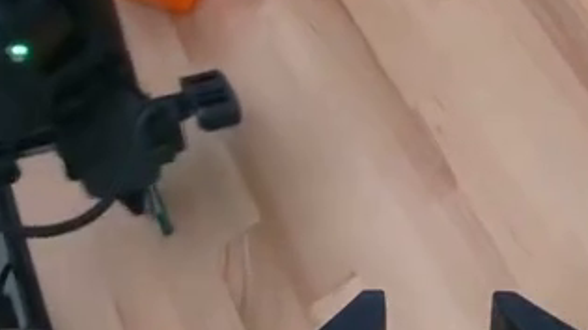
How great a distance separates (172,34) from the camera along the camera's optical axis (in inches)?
22.34

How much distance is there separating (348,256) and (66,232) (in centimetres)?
24.1

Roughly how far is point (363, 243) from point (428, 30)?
17.3 cm

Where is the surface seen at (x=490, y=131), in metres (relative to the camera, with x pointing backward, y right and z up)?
(-0.418, 0.140, 0.024)

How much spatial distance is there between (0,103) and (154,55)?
0.247 metres

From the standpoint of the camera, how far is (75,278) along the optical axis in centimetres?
51.5

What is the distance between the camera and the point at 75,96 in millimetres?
361

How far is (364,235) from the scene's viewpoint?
428 mm

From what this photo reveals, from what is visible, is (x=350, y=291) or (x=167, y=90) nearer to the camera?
(x=350, y=291)

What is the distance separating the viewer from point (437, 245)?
0.404 m

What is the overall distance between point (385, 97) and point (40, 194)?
31.3 cm

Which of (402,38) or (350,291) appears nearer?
(350,291)

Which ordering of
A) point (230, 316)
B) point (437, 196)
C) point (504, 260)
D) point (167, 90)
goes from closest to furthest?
point (504, 260) < point (437, 196) < point (230, 316) < point (167, 90)

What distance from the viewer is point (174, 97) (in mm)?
423

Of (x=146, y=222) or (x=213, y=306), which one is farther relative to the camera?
(x=146, y=222)

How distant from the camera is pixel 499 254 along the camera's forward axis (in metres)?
0.385

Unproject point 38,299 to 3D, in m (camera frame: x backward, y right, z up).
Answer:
(-0.523, -0.205, -0.111)

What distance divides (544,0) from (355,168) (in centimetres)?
18.8

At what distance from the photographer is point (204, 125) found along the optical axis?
1.444 ft

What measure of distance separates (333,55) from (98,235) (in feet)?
0.792

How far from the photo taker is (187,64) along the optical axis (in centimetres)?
54.8

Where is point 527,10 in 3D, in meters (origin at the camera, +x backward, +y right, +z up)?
(-0.440, 0.174, 0.116)

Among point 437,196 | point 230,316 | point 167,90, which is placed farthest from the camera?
point 167,90
